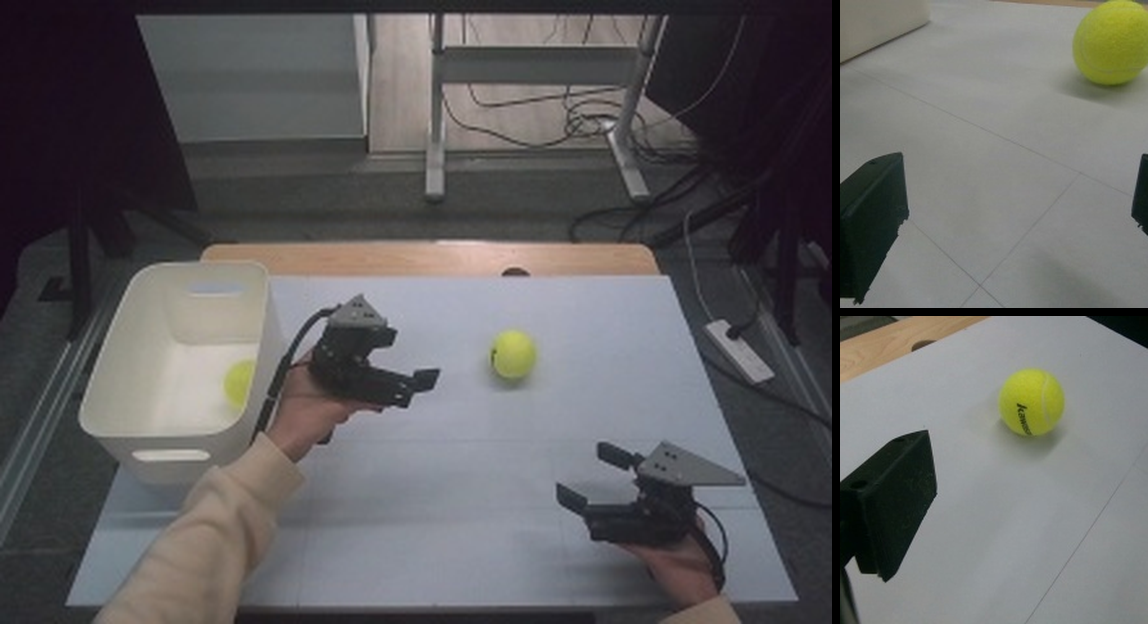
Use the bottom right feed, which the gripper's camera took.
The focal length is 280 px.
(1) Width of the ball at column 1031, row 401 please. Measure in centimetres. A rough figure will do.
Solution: About 6 cm.
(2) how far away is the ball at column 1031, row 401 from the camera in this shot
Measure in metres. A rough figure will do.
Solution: About 0.25 m.
